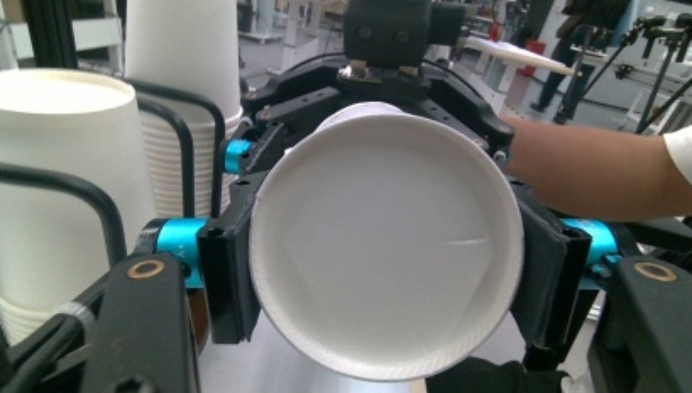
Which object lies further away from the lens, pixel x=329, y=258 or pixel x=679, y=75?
pixel x=679, y=75
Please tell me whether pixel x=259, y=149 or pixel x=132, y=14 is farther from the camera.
pixel x=132, y=14
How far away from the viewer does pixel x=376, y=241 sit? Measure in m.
0.085m
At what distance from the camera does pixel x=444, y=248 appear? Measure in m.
0.085m
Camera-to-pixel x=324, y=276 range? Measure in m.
0.086m
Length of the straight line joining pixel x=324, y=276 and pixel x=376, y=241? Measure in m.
0.015m
